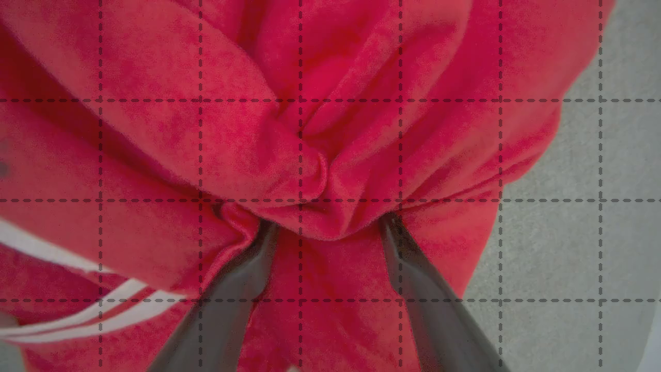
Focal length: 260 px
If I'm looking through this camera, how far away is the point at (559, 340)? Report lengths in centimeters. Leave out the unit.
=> 16.5
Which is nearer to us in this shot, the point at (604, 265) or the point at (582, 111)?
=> point at (582, 111)
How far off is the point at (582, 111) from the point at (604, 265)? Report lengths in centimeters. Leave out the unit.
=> 11.3
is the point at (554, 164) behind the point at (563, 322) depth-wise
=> no
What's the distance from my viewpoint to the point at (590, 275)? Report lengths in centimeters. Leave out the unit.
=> 14.9
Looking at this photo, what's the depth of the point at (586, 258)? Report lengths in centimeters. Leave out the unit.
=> 14.1
